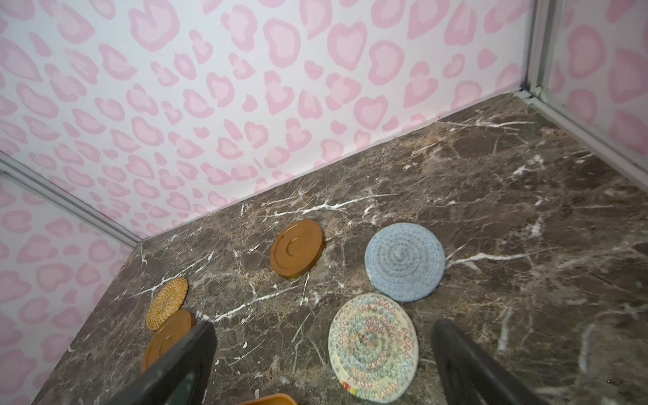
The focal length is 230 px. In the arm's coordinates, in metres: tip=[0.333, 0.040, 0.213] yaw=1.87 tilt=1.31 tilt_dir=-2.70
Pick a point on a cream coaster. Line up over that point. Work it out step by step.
Cream coaster: pixel (373, 346)
Going straight down, the gripper lands at: (417, 403)
Error right in the picture ~ -0.034 m
Error up in the picture ~ 0.050 m
Picture right, in the arm's axes = (cos(yaw), sin(yaw)) = (cos(1.87), sin(1.87)) = (-0.295, 0.956)
Picture up, in the arm's axes = (-sin(yaw), cos(yaw)) = (-0.956, -0.295)
Move = error right * picture right + error up * picture up = -0.034 * (-0.295, 0.956) + 0.050 * (-0.956, -0.295) = (-0.038, -0.047) m
Target = tip + move = (0.333, 0.040) + (-0.038, -0.047) = (0.295, -0.007) m
Distance to move = sqrt((-0.038)**2 + (-0.047)**2) = 0.060 m
Lined up before the move (within 0.02 m)? 0.060 >= 0.02, so no
